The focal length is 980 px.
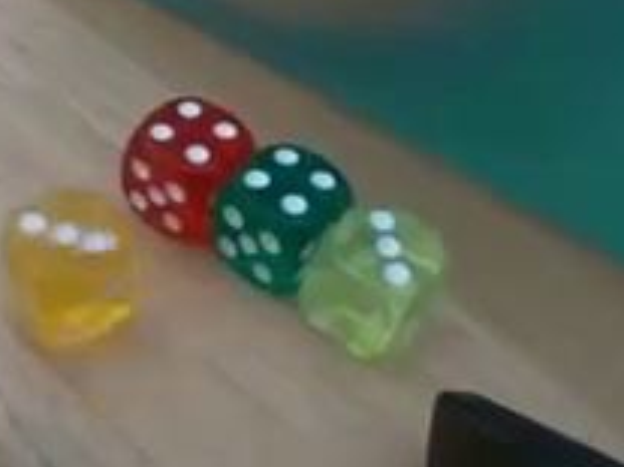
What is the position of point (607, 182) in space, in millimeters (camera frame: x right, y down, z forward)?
(37, -7, 139)

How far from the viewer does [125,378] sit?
121 mm

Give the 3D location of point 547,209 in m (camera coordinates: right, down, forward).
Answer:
(0.032, -0.003, 0.150)

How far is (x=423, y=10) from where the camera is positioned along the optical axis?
0.137m

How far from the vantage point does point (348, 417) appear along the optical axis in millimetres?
126

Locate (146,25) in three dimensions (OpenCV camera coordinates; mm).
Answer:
(-29, -36, 167)

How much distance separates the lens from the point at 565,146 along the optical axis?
5.47 inches

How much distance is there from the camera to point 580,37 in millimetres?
127

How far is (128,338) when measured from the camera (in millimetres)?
125

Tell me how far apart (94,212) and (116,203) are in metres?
0.019

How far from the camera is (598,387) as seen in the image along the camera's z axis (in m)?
0.138

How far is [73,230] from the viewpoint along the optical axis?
0.381ft

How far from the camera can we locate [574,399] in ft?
0.441

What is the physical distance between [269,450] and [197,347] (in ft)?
0.054

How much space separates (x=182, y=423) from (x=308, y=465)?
0.053ft
